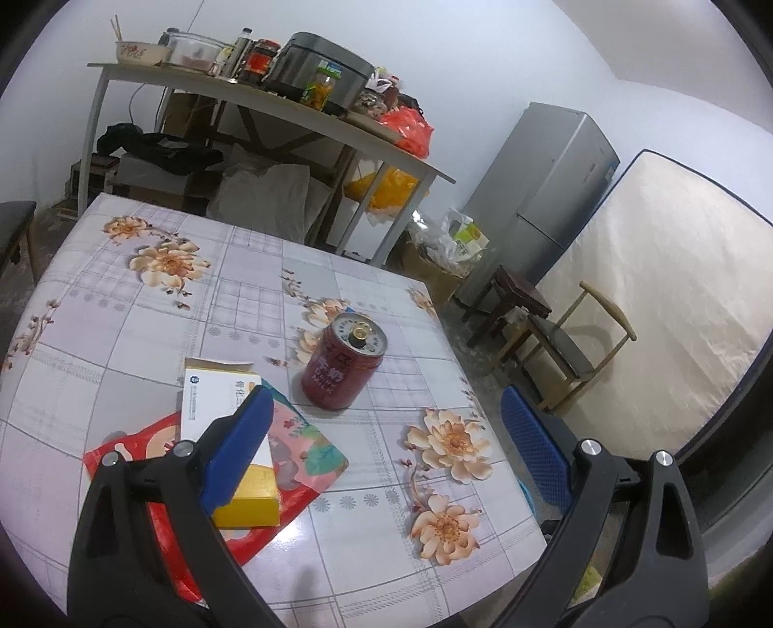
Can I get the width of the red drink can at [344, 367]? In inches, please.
2.4 inches
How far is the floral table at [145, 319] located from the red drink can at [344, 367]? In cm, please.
23.6 centimetres
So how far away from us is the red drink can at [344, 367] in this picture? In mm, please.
268 millimetres
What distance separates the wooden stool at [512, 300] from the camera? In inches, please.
58.7 inches
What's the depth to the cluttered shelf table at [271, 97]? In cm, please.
53.8 centimetres
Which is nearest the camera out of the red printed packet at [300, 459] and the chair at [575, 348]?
the red printed packet
